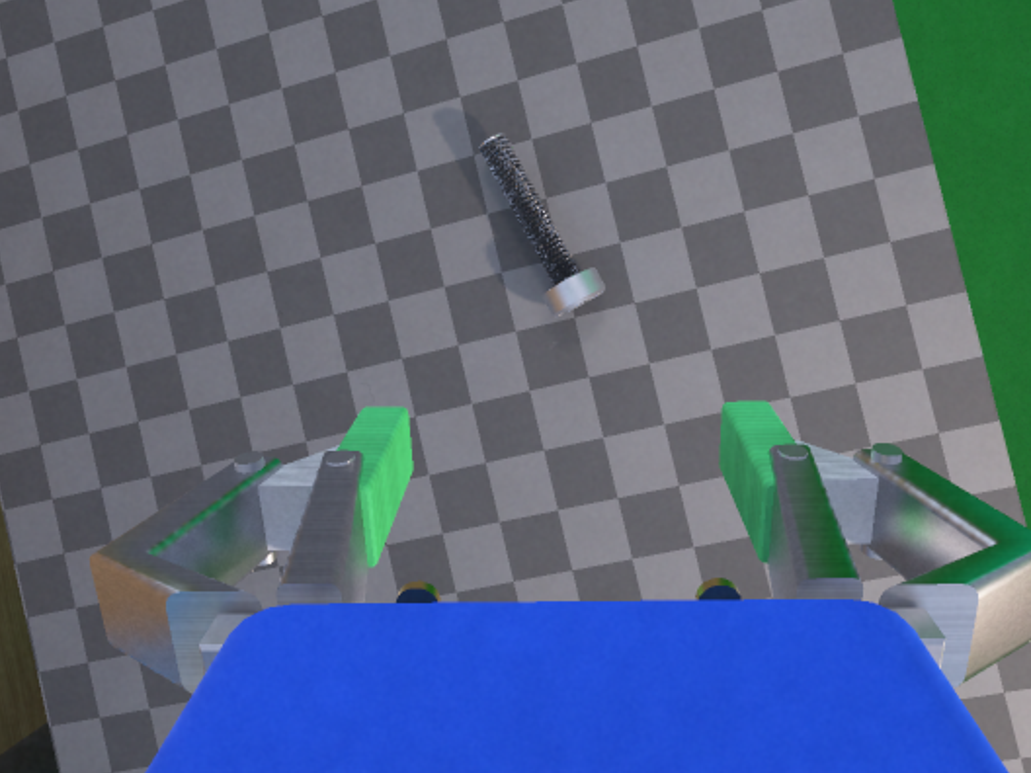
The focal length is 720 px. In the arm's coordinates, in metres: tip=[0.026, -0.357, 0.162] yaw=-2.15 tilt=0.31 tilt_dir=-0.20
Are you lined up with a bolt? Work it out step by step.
Bolt: pixel (539, 231)
Where the gripper would land: (616, 354)
Offset right in the image ~ -0.035 m
Offset up in the image ~ 0.063 m
Image right, in the arm's axes = (cos(yaw), sin(yaw)) = (cos(-2.15), sin(-2.15)) = (-0.547, -0.837)
Image up, in the arm's axes = (-sin(yaw), cos(yaw)) = (0.837, -0.547)
Move = offset right * image right + offset up * image up = -0.035 * (-0.547, -0.837) + 0.063 * (0.837, -0.547) = (0.072, -0.005) m
Target = tip + move = (0.026, -0.357) + (0.072, -0.005) = (0.098, -0.362) m
Distance to move = sqrt(0.072**2 + (-0.005)**2) = 0.072 m
Lined up (within 0.02 m)? 0.072 >= 0.02, so no
